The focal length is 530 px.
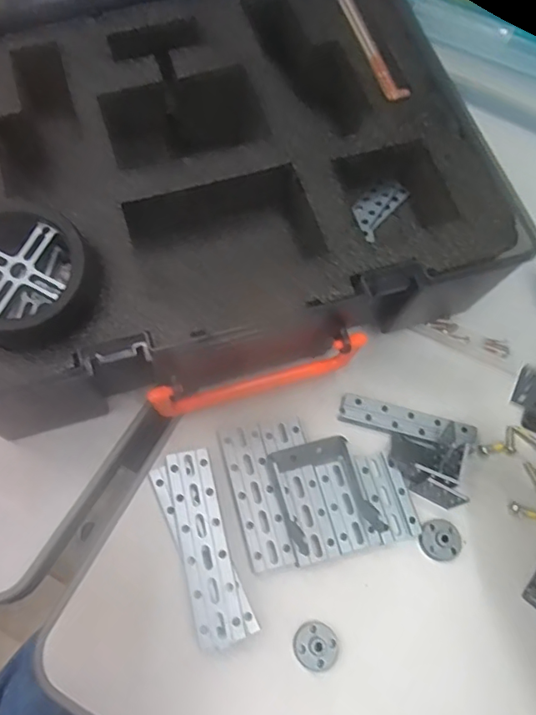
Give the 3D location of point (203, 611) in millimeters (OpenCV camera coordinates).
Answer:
(-32, 124, 250)

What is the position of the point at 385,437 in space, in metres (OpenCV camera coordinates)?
(0.069, 0.048, 0.318)

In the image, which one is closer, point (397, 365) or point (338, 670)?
point (338, 670)

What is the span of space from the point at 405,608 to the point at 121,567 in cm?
15.0

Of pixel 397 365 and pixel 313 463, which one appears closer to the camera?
pixel 313 463

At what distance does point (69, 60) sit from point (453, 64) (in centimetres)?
30.0

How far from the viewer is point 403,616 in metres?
0.278

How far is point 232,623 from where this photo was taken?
25.1 centimetres

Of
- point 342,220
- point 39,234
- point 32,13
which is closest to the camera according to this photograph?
point 39,234

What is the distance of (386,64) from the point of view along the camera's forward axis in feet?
1.069

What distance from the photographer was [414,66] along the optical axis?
0.325 metres

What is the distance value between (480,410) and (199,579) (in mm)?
197

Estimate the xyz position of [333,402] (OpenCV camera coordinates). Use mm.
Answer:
(38, 28, 321)

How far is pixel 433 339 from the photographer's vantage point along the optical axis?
0.344 metres

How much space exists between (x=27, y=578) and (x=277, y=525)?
133 millimetres

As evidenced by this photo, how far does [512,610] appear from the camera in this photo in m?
0.287

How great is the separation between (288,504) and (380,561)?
0.188 ft

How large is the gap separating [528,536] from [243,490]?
16.3cm

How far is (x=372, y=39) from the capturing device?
1.084 feet

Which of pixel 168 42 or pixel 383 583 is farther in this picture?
pixel 168 42

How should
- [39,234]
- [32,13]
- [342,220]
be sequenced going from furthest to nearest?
[32,13] → [342,220] → [39,234]

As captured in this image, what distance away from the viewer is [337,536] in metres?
0.283

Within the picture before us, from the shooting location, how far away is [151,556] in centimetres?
26.7
